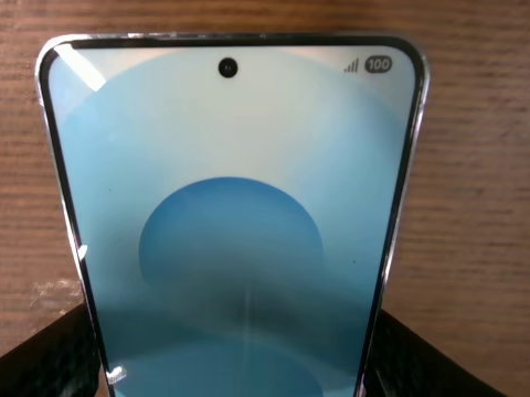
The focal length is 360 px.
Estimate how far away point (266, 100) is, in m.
0.068
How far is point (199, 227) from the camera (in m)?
0.078
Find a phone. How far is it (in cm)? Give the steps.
Position in the image: (234, 137)
Opposite edges: (65, 215), (398, 215)
Size in pixels = 398 − 65 = 333 px
True size ≈ 7.1 cm
Distance = focal length × true size ÷ size in pixels = 360 × 7.1 ÷ 333 = 7.7 cm
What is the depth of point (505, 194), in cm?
8.4
